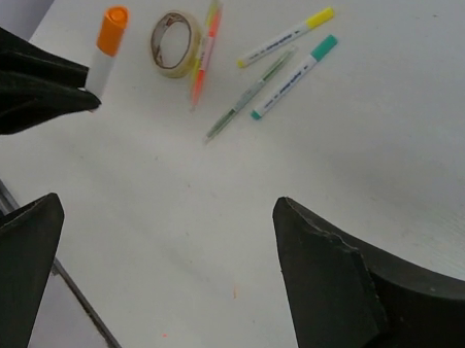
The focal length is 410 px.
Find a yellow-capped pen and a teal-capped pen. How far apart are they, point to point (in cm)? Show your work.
Yellow-capped pen: at (287, 35), depth ≈ 46.7 cm
Teal-capped pen: at (297, 75), depth ≈ 44.8 cm
Difference in the image plane ≈ 5.1 cm
Depth difference = 46.7 - 44.8 = 1.9 cm
Distance = sqrt(difference in the image plane^2 + depth difference^2) = sqrt(5.1^2 + 1.9^2) = 5.4 cm
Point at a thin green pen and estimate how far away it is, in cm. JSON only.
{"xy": [247, 97], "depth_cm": 47.5}
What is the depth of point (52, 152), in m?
0.655
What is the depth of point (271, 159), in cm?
44.3
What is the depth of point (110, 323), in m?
0.493
